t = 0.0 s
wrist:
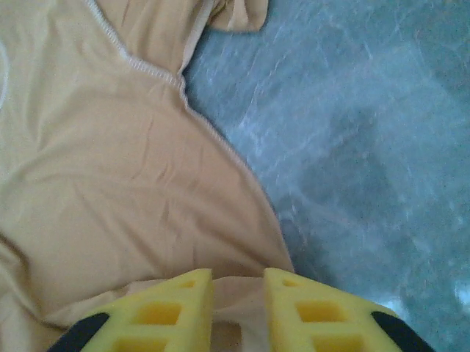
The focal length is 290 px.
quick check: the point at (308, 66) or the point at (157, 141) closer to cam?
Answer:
the point at (308, 66)
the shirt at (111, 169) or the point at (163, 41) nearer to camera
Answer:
the point at (163, 41)
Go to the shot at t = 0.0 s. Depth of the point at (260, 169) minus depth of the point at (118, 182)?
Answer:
roughly -5.0 centimeters
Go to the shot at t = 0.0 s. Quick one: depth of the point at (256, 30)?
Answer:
roughly 19.7 centimeters
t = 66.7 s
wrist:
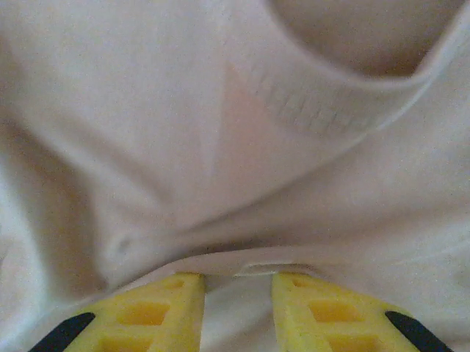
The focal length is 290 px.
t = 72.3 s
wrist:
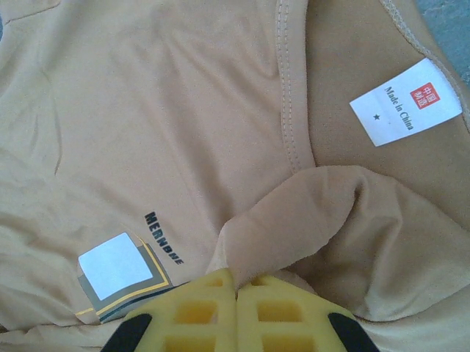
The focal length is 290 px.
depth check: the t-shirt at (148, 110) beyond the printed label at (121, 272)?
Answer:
no
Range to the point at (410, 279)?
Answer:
roughly 13.3 centimeters
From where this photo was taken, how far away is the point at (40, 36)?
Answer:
roughly 21.0 centimeters
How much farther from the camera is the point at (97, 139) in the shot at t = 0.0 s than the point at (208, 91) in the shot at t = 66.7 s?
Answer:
19.0 centimeters
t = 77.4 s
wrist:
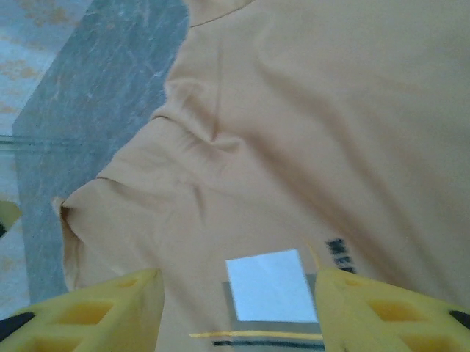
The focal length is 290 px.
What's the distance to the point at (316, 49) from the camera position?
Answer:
roughly 15.9 centimeters
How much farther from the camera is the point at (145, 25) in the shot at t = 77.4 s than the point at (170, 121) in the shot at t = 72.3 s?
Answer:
8.5 centimeters
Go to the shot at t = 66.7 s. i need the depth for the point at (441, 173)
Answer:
roughly 7.4 centimeters
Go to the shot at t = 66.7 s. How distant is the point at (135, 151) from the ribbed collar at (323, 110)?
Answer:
roughly 5.1 centimeters
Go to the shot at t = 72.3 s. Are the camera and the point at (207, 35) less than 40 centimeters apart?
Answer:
yes
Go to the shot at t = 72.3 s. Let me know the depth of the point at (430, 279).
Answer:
roughly 13.0 centimeters
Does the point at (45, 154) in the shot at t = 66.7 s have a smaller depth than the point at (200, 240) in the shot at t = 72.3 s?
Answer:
yes
